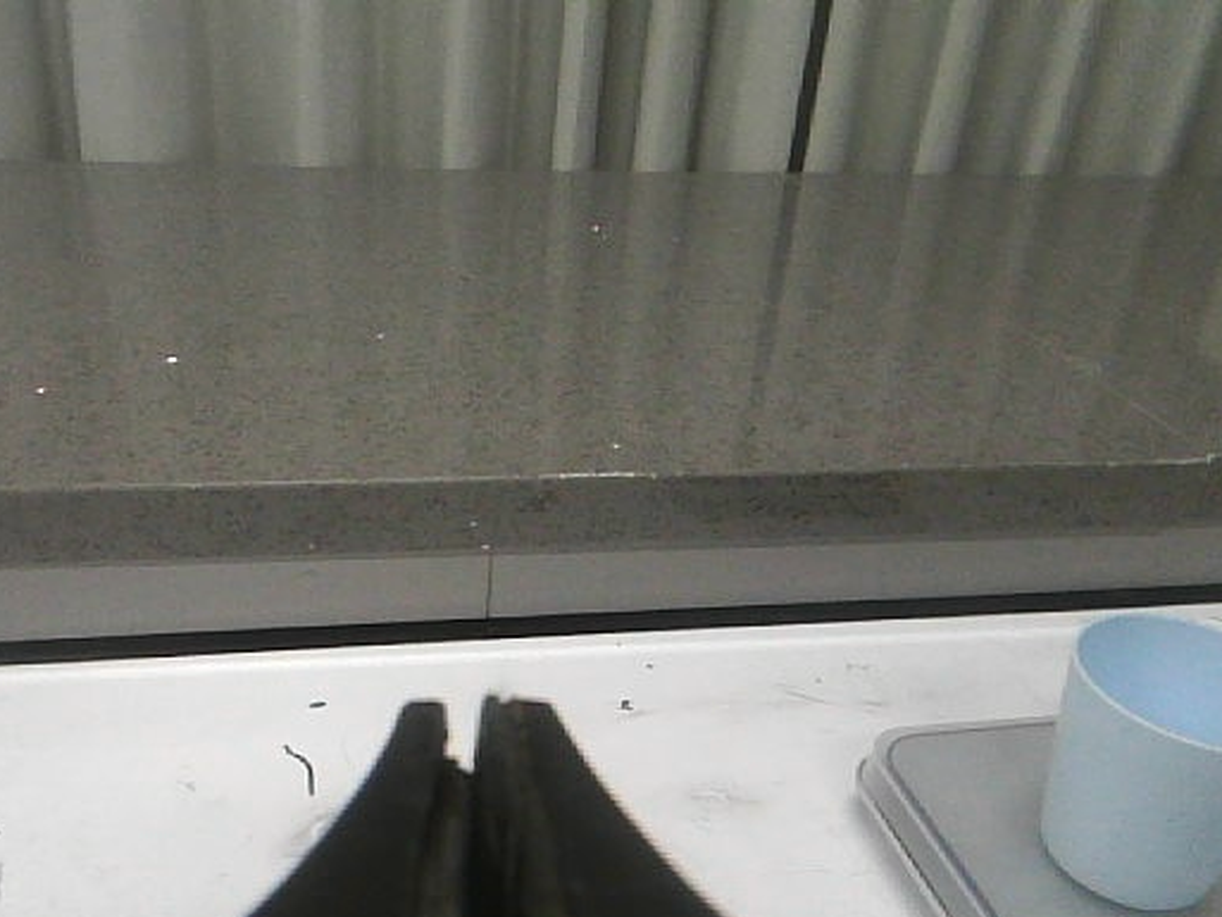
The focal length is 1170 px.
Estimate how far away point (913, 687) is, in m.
0.58
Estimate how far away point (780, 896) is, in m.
0.46
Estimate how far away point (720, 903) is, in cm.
45.3
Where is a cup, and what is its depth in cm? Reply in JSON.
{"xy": [1144, 775], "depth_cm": 37.5}
